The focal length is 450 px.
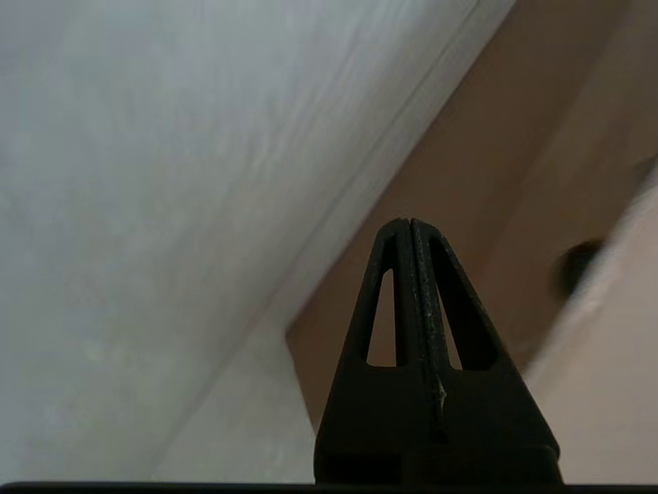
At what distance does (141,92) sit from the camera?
25.3 cm

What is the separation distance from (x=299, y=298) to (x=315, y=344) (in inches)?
1.49

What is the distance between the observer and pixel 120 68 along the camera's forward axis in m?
0.244

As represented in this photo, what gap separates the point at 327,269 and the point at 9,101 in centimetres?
21.2

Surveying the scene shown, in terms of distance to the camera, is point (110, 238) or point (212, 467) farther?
point (212, 467)

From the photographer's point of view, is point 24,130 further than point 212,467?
No

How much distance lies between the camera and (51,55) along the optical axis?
0.233 metres

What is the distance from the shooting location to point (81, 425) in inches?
13.35

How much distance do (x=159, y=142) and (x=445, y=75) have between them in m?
0.189

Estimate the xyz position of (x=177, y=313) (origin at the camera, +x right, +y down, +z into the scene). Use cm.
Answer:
(-10.6, 4.7, 32.4)

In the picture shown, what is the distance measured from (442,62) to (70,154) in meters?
0.233

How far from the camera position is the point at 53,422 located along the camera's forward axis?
0.330 m

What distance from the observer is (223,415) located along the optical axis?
15.06 inches

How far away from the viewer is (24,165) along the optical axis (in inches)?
9.89

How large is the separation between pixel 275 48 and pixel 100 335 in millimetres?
219

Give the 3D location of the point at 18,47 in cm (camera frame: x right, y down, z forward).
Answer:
(-14.7, -9.5, 22.7)

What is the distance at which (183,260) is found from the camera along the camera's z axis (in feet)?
1.009

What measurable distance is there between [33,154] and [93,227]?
0.049m

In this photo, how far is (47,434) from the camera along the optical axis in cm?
33.3

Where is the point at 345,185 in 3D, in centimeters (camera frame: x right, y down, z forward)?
(1.2, -4.4, 32.0)

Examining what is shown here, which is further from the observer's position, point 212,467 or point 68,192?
point 212,467
